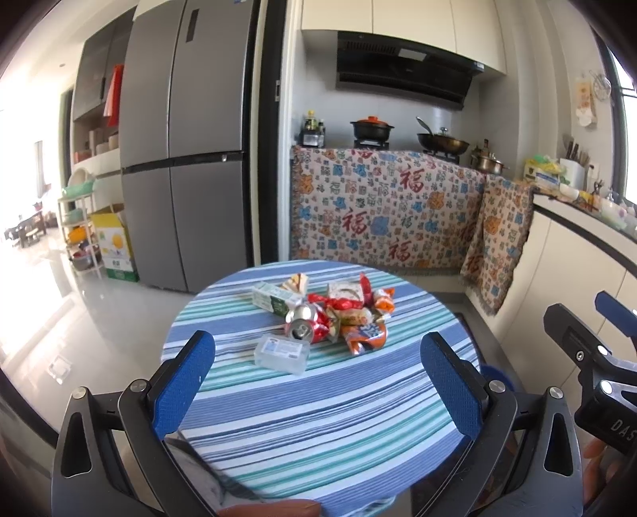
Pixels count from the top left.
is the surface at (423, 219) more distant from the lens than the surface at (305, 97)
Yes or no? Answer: no
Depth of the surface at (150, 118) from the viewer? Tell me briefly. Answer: Looks like 99.1 cm.
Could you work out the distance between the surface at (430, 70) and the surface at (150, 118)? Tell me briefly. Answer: Somewhere around 172.2 cm.
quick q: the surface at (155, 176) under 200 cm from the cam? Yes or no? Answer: yes
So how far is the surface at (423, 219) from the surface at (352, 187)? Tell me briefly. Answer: ~37.4 cm
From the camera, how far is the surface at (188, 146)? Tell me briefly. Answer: Maybe 104.8 cm.
